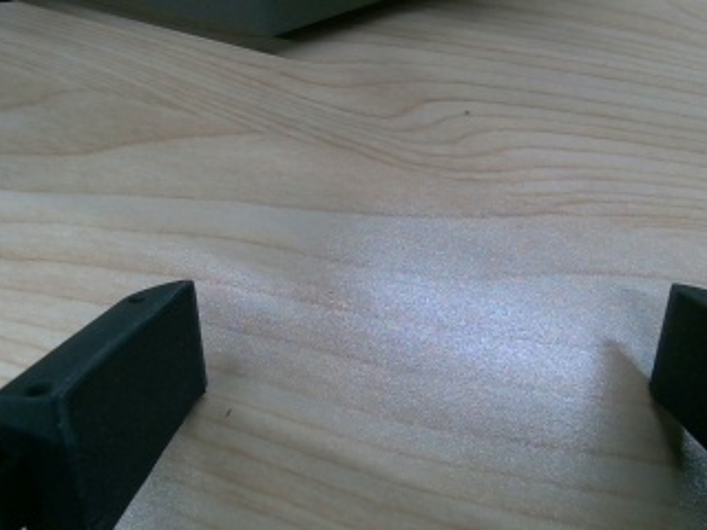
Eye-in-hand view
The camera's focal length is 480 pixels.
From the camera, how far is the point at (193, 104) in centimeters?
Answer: 15.0
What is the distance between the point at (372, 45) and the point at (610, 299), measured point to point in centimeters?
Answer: 11.0
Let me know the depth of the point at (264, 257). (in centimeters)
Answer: 12.3
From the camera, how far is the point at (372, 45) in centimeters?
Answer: 16.0
